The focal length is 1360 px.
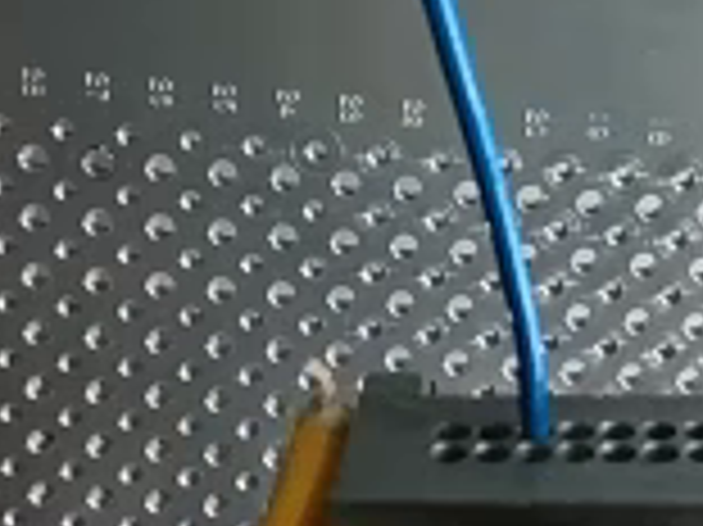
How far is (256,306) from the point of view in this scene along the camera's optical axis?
466mm

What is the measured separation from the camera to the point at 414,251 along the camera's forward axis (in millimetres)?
453

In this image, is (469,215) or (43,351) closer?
(469,215)

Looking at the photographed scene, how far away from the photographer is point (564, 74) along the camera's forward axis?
429mm

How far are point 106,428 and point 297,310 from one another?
0.080 meters

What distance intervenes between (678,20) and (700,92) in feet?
0.080

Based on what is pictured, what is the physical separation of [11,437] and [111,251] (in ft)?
0.255

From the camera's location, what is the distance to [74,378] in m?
0.483

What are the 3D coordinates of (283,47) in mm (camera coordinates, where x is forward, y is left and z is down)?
(438, 21, -68)

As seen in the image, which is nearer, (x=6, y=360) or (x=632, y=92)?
(x=632, y=92)

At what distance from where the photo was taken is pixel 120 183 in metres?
0.459

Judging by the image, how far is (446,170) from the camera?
444mm

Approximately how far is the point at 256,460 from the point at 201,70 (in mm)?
136

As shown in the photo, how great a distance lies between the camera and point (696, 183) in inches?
17.07

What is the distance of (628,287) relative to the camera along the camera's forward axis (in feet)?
1.467

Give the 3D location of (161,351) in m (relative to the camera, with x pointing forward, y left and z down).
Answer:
(0.476, 0.063, 0.030)

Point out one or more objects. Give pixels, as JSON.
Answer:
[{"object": "connector", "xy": [578, 487]}]
